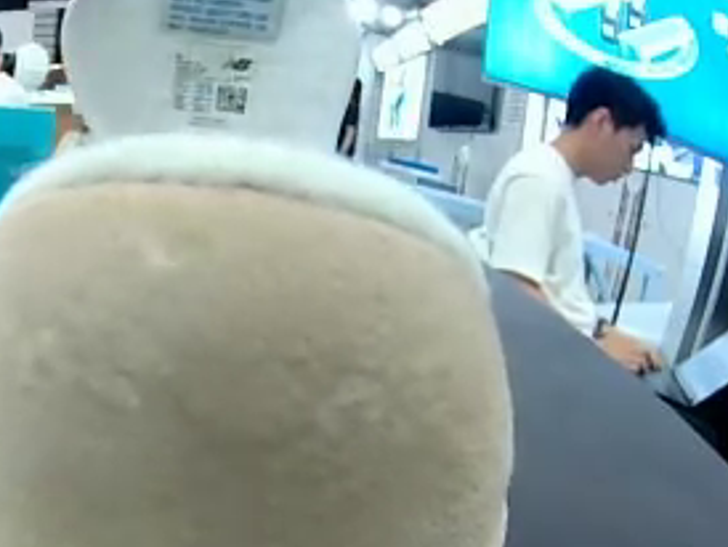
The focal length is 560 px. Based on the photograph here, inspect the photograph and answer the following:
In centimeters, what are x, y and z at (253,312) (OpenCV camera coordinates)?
(-0.9, 0.3, 4.6)

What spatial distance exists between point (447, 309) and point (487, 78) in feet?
5.472

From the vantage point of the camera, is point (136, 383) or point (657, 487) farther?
point (657, 487)

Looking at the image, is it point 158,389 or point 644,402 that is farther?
point 644,402

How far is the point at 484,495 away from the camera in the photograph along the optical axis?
5.4 centimetres

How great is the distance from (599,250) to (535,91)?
132.6 centimetres

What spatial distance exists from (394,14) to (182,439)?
20.599 ft

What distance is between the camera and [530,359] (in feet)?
1.436

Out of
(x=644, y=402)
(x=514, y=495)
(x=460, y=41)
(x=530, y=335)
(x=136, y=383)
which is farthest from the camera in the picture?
(x=460, y=41)

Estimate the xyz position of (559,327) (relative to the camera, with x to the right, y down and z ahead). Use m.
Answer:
(0.212, 0.047, 0.580)

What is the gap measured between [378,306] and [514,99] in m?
5.476

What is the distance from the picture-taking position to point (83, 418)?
0.134 feet

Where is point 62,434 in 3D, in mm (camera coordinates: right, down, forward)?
(-25, 13, 40)

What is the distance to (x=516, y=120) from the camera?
500.8 cm

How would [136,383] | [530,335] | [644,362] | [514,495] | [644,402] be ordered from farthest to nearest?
[644,362] → [530,335] → [644,402] → [514,495] → [136,383]

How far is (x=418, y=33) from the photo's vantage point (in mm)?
5879

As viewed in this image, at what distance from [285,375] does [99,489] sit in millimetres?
19

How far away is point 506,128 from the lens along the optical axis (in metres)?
5.111

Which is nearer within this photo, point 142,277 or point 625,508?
point 142,277

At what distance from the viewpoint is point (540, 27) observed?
1.490m

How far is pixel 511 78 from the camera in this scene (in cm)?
153.8

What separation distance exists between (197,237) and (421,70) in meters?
6.330

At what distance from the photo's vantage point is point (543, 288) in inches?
46.58
